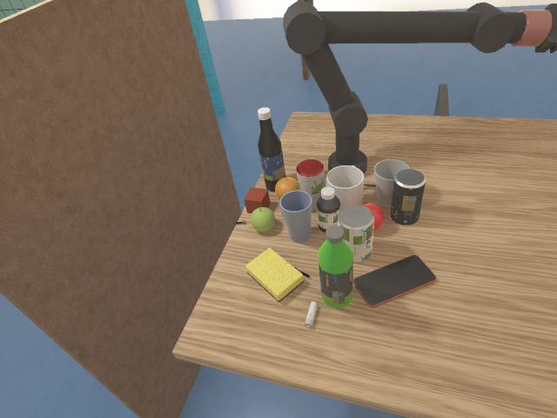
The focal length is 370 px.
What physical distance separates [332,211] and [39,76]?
26.08 inches

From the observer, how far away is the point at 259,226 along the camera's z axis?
882 mm

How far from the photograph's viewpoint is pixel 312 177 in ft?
2.83

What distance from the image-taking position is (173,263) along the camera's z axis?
1275 millimetres

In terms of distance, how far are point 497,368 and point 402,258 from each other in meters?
0.26

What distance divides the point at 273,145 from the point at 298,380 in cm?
53.6

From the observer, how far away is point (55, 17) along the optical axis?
0.76 metres

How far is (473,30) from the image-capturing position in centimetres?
80.6

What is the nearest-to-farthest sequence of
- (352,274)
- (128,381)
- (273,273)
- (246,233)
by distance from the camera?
1. (352,274)
2. (273,273)
3. (246,233)
4. (128,381)

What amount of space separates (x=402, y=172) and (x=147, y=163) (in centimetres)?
71.2

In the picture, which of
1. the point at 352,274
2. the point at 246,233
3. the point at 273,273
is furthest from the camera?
the point at 246,233

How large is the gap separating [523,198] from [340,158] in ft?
1.47

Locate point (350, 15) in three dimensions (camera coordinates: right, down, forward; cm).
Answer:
(15.0, -40.4, 77.3)

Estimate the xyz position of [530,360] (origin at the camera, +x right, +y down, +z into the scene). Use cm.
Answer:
(42.1, 25.4, 61.8)

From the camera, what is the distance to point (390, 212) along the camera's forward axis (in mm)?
906

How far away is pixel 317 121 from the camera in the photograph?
126.1cm

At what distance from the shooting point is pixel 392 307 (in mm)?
721

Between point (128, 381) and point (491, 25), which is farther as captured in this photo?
point (128, 381)

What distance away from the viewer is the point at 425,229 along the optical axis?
854mm

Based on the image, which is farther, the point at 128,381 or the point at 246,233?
the point at 128,381

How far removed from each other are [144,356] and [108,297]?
294 mm

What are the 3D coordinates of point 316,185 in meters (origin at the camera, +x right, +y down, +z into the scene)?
(0.090, -0.055, 0.883)

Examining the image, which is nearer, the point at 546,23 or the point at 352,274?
the point at 352,274
